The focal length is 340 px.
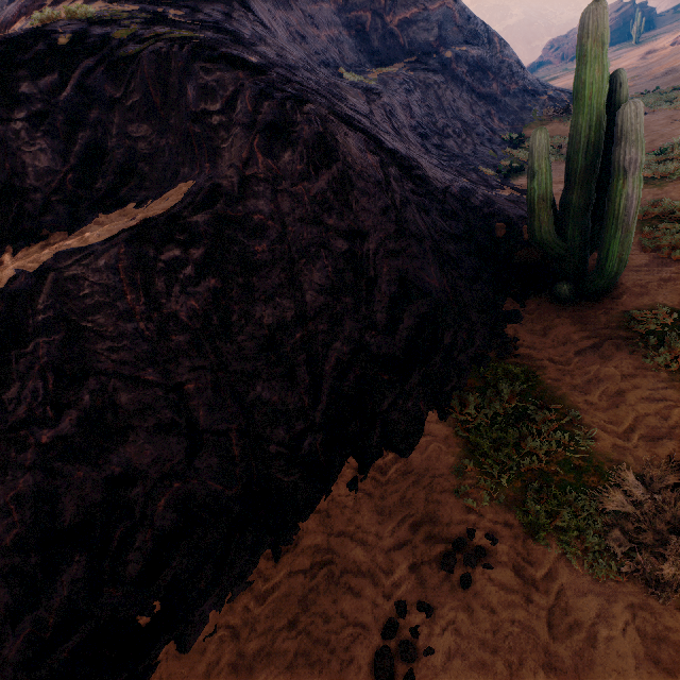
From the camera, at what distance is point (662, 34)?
41344 millimetres

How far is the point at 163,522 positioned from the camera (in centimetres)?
395

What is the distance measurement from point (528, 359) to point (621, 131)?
3252mm

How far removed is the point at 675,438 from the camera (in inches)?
147

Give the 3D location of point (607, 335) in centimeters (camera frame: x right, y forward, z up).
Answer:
(413, 525, 7)

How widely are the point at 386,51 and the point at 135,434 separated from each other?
2114 cm

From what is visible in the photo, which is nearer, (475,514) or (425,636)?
(425,636)

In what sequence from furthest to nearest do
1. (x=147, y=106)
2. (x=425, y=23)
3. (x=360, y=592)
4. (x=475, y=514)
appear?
(x=425, y=23) > (x=147, y=106) > (x=475, y=514) > (x=360, y=592)

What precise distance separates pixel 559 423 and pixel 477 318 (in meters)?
2.18

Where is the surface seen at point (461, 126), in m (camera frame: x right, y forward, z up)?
(5.21, 14.57, 9.13)

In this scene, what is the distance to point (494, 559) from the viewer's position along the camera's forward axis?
11.0 ft

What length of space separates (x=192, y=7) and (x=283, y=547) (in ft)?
40.6

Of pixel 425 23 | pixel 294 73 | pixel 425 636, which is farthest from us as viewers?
pixel 425 23

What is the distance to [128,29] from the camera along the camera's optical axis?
20.4 feet

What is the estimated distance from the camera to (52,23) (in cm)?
627

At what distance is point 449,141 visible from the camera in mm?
13406

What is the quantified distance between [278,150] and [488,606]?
5.80 m

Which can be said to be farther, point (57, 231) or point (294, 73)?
point (294, 73)

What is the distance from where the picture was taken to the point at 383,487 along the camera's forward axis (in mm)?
4375

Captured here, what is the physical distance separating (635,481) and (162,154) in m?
7.33

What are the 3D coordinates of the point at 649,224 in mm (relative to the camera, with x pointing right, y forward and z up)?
(6953, 7633, 2588)

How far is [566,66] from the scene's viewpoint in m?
48.4

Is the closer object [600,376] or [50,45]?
[600,376]
